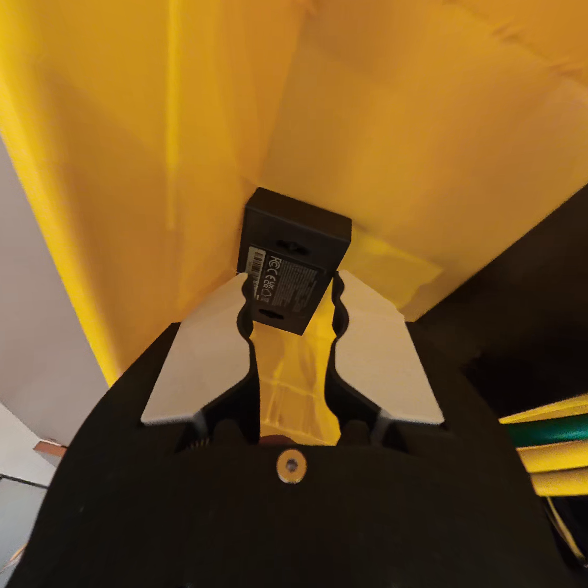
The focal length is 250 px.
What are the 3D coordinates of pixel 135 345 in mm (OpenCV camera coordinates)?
(-53, 17, 83)

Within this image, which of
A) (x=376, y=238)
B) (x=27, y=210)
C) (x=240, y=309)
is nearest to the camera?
(x=240, y=309)

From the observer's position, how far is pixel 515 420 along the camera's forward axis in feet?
0.314

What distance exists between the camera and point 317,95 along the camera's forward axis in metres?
0.101

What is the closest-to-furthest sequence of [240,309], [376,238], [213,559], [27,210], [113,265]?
[213,559] → [113,265] → [240,309] → [376,238] → [27,210]

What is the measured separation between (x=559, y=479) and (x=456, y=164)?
12.1cm

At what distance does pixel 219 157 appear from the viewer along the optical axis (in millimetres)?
80

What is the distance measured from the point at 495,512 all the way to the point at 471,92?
0.429 ft

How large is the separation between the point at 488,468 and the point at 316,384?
0.453ft

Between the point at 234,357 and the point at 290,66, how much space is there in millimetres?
111

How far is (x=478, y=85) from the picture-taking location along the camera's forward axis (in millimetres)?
93

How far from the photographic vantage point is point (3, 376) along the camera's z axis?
489 mm

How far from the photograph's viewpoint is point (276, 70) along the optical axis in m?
0.089

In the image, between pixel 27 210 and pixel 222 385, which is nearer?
pixel 222 385

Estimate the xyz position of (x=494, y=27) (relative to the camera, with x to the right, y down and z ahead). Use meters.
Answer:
(0.067, -0.089, 0.083)

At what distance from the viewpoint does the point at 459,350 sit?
135mm

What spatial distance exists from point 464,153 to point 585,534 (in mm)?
1193

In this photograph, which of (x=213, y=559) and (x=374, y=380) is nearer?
(x=213, y=559)

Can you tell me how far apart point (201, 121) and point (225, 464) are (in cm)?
8.0

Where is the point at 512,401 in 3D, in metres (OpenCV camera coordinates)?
(0.087, 0.043, 0.099)

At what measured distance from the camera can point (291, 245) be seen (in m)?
0.124

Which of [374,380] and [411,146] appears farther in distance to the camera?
[411,146]

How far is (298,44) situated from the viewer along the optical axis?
3.64 inches
